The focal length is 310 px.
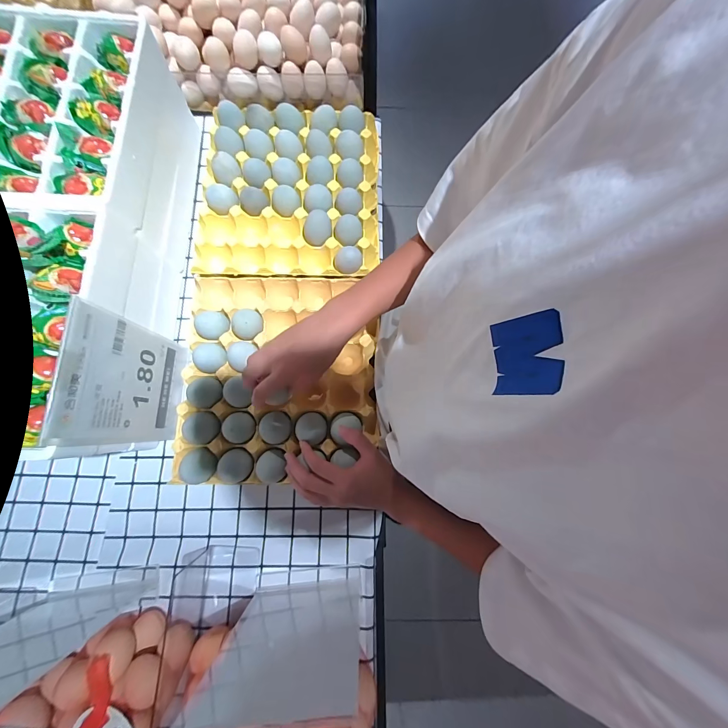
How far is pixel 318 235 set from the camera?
1.592ft

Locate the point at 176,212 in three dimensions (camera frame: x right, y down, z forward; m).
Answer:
(-0.330, -0.265, 0.552)

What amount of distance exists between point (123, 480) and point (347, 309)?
0.44 metres

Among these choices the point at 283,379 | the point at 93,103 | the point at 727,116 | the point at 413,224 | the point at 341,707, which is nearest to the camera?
the point at 727,116

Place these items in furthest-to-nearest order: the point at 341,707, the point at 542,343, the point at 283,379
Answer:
the point at 341,707, the point at 283,379, the point at 542,343

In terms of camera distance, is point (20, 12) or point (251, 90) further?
point (251, 90)

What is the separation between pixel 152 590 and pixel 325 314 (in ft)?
1.52

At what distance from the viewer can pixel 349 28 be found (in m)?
0.59

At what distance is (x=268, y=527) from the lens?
18.69 inches

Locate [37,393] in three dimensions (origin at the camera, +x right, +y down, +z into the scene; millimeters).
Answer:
(-360, 32, 347)

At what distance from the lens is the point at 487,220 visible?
238 millimetres

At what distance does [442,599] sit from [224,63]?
5.728 feet

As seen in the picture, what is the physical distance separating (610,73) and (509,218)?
7.9cm

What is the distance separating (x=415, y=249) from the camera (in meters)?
0.37

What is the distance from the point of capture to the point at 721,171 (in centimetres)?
12.8

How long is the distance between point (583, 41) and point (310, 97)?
60.8cm

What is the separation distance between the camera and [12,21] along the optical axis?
1.430 feet

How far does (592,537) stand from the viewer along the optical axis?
0.17 meters

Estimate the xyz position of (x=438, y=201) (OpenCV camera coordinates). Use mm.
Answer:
(79, -173, 334)

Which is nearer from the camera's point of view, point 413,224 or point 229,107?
point 229,107

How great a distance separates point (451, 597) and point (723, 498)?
146.5cm

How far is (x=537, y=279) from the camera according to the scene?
19.2 centimetres
